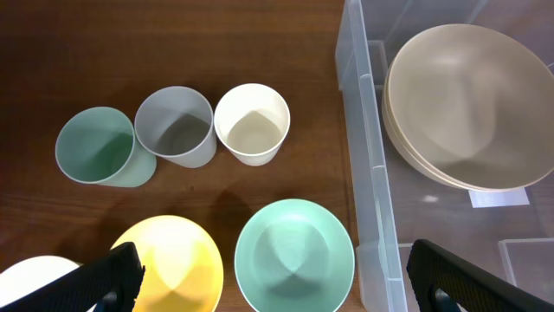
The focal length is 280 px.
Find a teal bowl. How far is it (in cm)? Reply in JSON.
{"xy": [294, 255], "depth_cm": 32.4}
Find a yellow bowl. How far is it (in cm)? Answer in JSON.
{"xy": [174, 263], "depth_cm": 31.7}
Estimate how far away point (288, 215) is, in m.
0.33
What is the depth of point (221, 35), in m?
0.41
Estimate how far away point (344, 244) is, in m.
0.30
